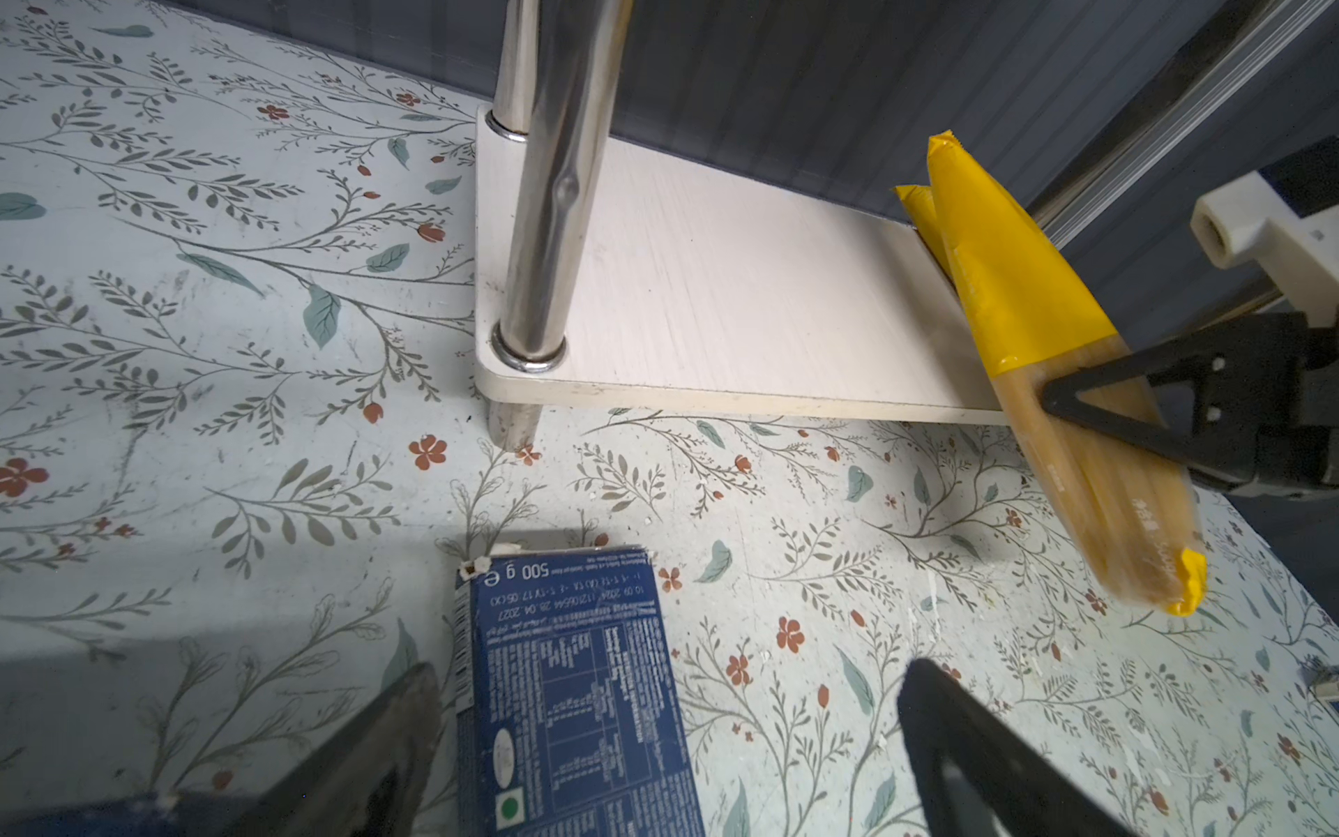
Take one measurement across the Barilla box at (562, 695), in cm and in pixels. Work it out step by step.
True size: about 7.6 cm
Opposite edges: (456, 700), (675, 691)
Size in the image = sqrt((675 - 456)^2 + (700 - 691)^2) = 219 px
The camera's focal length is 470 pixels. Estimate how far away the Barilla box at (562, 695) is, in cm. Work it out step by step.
Depth = focal length * true size / size in the image = 470 * 7.6 / 219 = 16.3 cm
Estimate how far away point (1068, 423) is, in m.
0.241
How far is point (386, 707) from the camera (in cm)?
7.9
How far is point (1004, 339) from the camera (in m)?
0.261
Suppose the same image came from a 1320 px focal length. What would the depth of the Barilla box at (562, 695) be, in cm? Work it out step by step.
Depth = focal length * true size / size in the image = 1320 * 7.6 / 219 = 45.8 cm
